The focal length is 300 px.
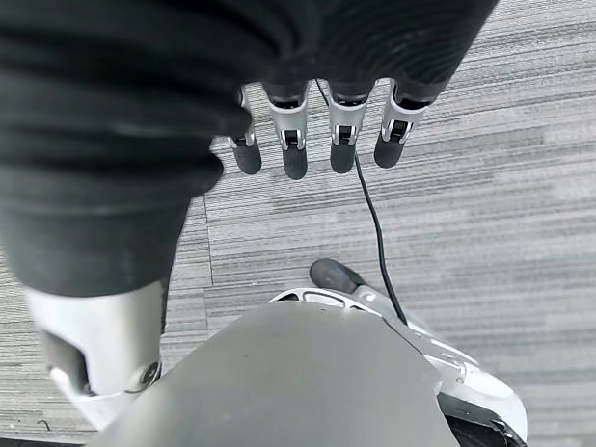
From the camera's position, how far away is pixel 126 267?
0.060 metres

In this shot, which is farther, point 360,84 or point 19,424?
point 19,424

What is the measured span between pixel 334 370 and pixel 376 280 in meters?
0.527

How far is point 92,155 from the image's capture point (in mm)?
49

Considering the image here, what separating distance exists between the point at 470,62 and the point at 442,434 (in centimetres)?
67.6

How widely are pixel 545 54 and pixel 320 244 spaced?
525 mm

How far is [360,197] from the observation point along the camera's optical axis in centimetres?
61.1

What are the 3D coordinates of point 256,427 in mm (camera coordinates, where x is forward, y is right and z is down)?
(72, -10, 50)

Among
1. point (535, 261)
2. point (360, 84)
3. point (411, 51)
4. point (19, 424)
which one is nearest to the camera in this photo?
point (411, 51)

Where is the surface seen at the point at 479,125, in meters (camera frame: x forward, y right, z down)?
(0.585, 0.330, -0.177)

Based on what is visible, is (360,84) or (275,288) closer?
(360,84)

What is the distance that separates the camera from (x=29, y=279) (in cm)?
5.7

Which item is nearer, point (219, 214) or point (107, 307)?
point (107, 307)

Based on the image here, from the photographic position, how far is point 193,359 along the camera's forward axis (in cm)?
9.6

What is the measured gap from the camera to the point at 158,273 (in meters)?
0.068

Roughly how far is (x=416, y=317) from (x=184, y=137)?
0.617 meters

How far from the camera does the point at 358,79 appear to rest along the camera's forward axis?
91mm

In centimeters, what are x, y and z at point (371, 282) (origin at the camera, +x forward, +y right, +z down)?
(60.4, 14.4, 11.8)

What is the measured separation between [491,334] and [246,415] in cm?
63.5

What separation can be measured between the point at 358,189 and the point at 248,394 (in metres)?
0.559

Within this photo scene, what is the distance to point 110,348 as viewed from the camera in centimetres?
6.5

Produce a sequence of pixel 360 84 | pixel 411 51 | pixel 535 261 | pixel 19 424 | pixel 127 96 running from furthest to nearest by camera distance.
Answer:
pixel 19 424 → pixel 535 261 → pixel 360 84 → pixel 411 51 → pixel 127 96

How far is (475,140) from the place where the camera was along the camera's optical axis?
0.584 metres
